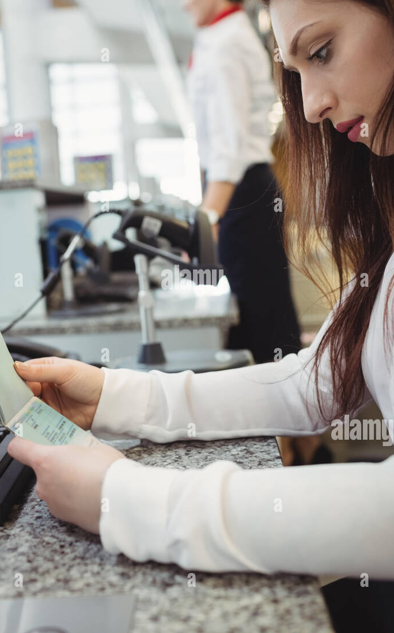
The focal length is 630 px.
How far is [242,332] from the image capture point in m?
2.09

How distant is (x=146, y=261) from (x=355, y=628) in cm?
75

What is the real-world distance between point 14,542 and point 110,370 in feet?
0.96

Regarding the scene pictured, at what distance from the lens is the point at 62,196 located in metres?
2.36

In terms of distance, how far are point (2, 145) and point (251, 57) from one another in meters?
0.91

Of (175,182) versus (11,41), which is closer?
(11,41)

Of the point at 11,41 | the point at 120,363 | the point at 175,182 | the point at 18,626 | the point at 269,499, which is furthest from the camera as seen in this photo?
the point at 175,182

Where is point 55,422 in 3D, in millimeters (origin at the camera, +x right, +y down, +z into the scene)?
(-145, 109, 648)

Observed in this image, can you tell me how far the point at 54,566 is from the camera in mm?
483

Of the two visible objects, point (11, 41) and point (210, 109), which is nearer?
point (210, 109)

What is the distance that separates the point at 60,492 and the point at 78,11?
7165mm

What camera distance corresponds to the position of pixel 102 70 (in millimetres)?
9283

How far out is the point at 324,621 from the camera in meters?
0.40

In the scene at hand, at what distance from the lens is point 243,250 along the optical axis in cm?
205

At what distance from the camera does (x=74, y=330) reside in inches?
63.9

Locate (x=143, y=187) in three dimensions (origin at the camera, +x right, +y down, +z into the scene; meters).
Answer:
(-0.49, -1.18, 5.72)

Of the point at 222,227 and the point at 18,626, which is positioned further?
the point at 222,227

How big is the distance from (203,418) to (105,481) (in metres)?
0.28

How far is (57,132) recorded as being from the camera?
2.67 meters

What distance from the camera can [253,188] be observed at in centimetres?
210

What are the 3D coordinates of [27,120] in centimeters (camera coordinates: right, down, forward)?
(-60, -70, 224)

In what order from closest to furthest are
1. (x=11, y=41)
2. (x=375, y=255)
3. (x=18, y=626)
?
(x=18, y=626) → (x=375, y=255) → (x=11, y=41)

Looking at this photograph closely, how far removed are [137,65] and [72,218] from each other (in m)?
6.01
